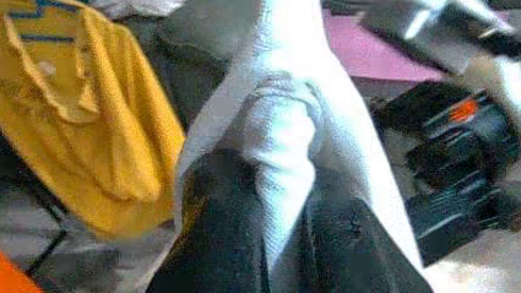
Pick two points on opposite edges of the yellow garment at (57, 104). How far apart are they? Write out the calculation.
Real size ~ 31.4 cm
Edge pixels: (17, 150), (125, 28)
Size in the image = sqrt((125 - 17)**2 + (150 - 28)**2) = 163 px
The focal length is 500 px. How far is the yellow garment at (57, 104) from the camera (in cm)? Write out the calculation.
Distance from the camera = focal length * real size / size in the image = 500 * 31.4 / 163 = 96.3 cm
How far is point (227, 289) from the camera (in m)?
0.060
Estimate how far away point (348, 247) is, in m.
0.066
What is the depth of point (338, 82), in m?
0.090
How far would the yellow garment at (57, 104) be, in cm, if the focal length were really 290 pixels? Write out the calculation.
Distance from the camera = focal length * real size / size in the image = 290 * 31.4 / 163 = 55.9 cm
